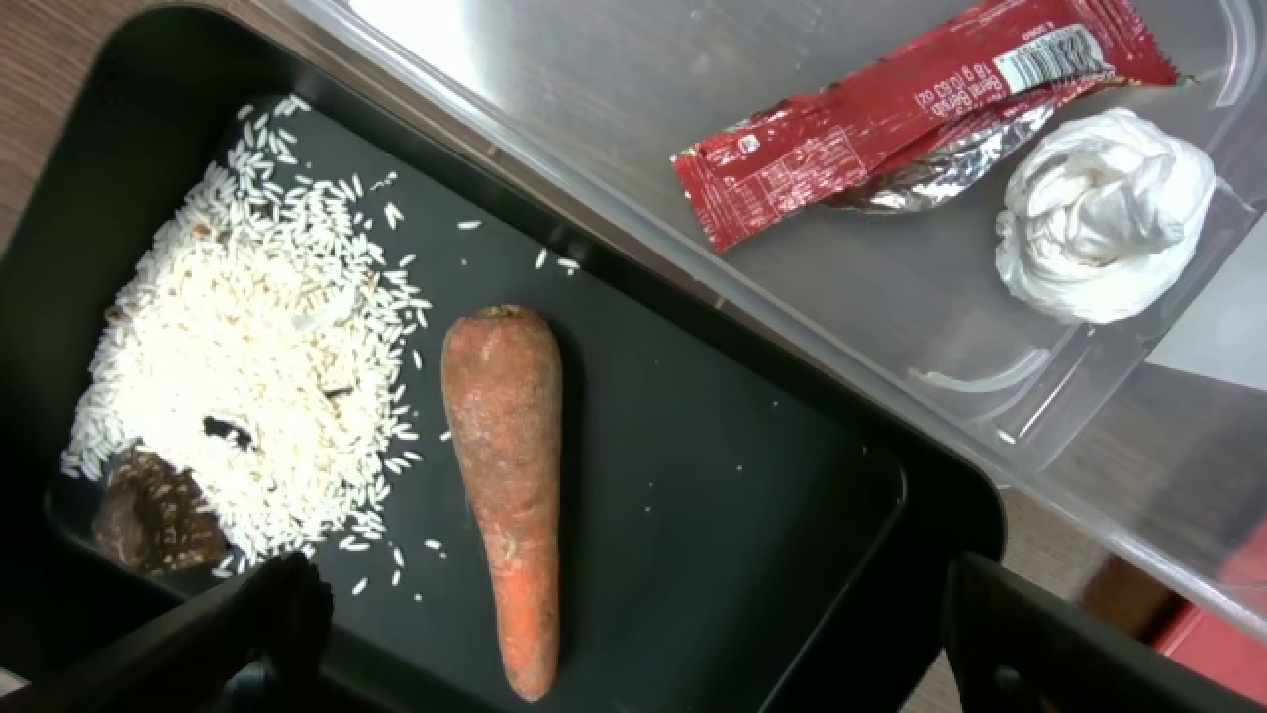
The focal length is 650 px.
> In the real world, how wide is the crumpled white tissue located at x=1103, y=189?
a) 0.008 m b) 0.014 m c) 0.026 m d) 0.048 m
d)
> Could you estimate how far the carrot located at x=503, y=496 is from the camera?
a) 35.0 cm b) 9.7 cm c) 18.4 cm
c)
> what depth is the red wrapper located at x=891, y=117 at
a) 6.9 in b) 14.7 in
a)
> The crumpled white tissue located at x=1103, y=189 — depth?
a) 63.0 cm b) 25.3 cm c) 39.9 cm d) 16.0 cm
d)
